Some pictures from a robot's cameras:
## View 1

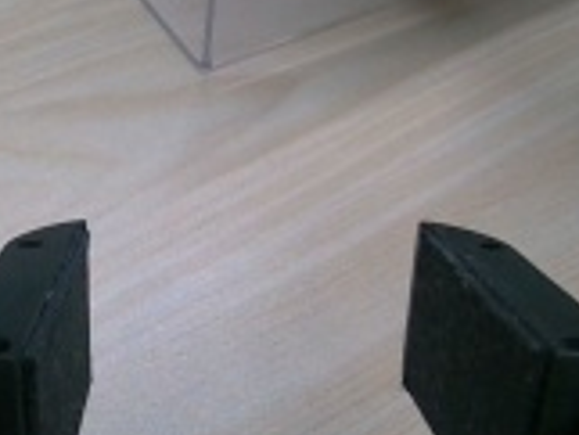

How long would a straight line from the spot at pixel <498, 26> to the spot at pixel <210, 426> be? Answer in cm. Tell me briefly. Roughly 15.1 cm.
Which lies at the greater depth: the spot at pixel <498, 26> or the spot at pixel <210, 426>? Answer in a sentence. The spot at pixel <498, 26> sits farther back.
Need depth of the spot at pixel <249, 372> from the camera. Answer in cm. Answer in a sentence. The depth is 15.6 cm.
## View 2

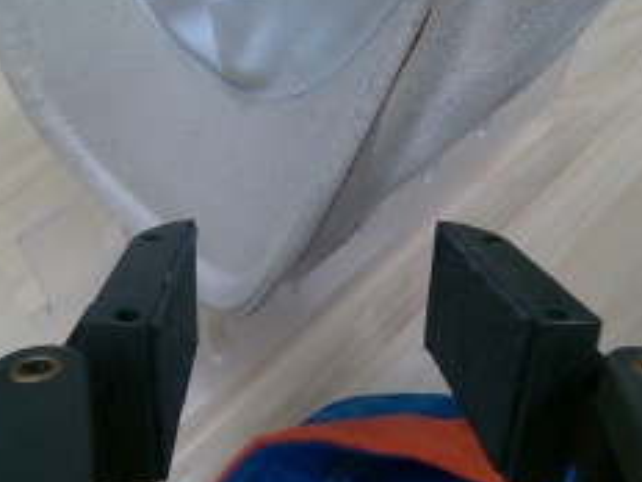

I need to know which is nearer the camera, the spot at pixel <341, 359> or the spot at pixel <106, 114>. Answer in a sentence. That's the spot at pixel <106, 114>.
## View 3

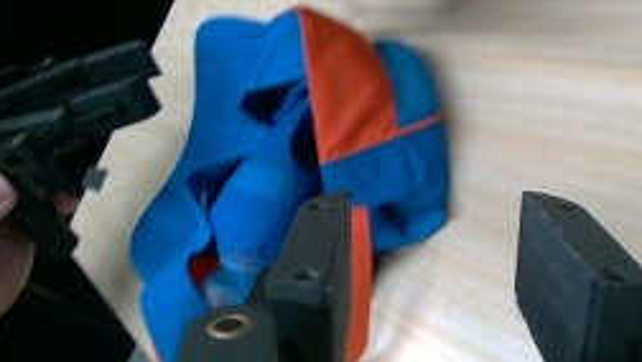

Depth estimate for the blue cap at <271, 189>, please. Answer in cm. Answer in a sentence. It's about 25.2 cm away.
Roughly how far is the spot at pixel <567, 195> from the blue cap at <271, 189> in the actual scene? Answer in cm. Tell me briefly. roughly 12.7 cm
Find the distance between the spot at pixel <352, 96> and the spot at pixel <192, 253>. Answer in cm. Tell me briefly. 12.0 cm or so.
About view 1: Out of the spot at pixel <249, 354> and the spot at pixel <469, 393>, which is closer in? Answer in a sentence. The spot at pixel <469, 393> is closest.
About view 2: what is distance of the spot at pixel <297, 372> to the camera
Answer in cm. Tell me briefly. 23.8 cm from the camera.
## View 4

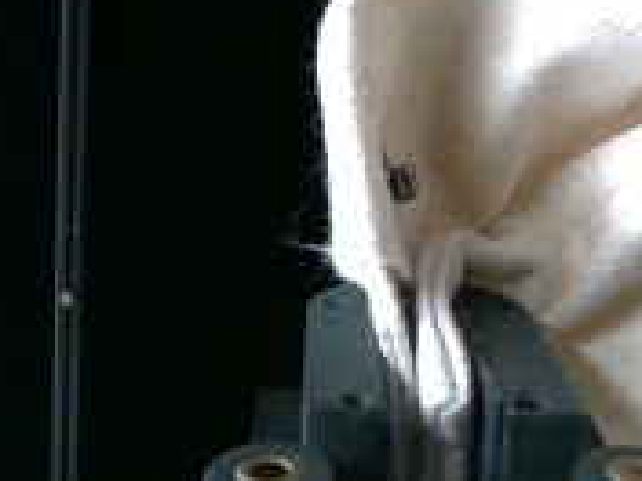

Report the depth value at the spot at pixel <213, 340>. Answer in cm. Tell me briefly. Close to 128.9 cm.
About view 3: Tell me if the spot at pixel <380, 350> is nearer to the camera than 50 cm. Yes
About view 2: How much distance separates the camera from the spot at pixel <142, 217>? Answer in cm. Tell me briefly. Depth: 20.2 cm.
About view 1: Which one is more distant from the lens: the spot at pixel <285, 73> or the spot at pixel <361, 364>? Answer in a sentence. The spot at pixel <285, 73> sits farther back.
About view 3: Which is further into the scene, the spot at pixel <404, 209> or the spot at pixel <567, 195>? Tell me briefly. The spot at pixel <404, 209>.
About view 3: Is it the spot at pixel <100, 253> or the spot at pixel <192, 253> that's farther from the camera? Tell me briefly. Probably the spot at pixel <100, 253>.
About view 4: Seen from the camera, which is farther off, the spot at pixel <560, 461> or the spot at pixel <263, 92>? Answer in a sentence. That's the spot at pixel <263, 92>.
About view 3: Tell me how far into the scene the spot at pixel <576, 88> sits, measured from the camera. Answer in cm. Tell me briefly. Maybe 19.3 cm.
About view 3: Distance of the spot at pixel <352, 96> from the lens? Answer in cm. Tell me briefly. 22.8 cm.
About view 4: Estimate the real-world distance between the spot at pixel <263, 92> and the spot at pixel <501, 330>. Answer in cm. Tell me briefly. About 119.2 cm, straight-line.
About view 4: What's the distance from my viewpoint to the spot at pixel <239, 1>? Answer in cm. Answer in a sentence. It's roughly 122.8 cm from the lens.
